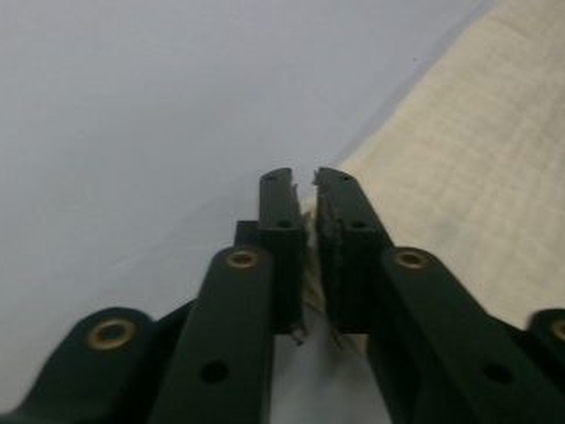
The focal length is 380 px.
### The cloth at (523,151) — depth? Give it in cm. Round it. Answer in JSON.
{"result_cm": 14}

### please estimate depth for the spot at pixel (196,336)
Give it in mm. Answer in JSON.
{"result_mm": 57}

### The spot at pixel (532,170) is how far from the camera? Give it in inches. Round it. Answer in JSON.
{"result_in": 5}

